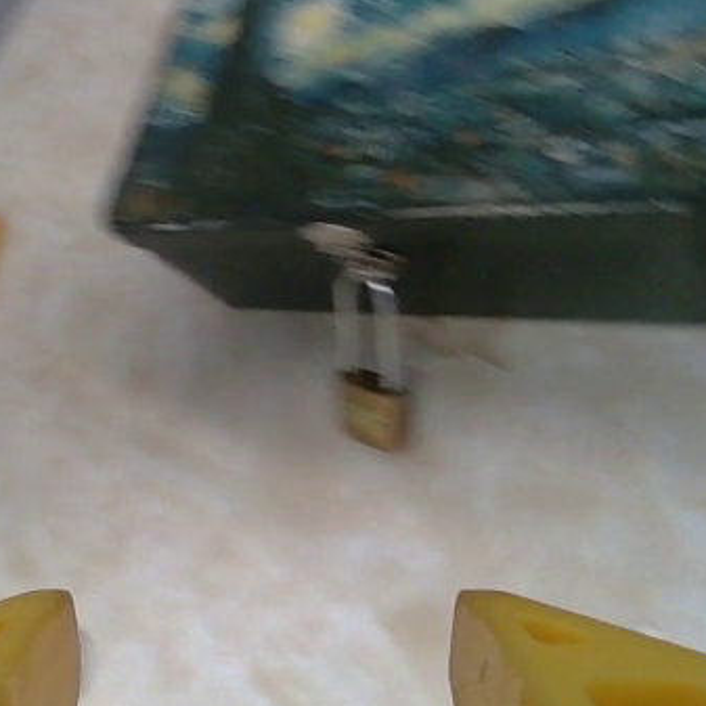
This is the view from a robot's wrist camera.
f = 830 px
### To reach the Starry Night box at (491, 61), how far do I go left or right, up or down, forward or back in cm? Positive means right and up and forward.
7.5, 3.2, 20.6

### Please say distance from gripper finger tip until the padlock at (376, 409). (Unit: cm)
22.6

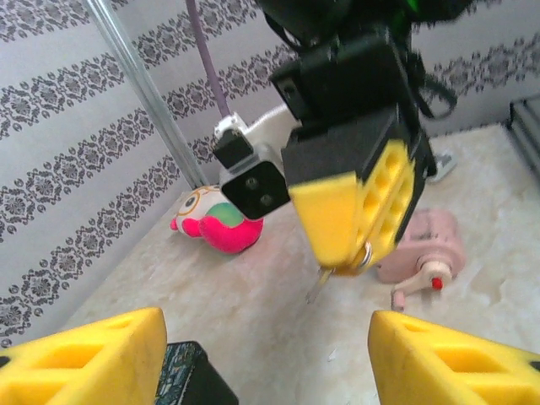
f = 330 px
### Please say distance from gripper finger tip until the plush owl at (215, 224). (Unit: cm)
40.4

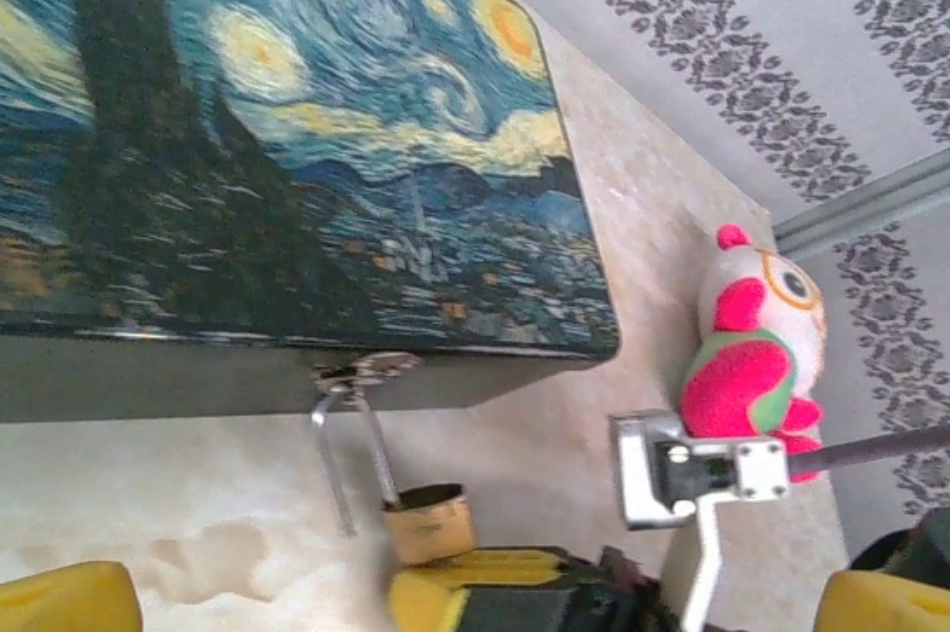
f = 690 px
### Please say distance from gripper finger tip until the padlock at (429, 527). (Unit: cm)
16.0

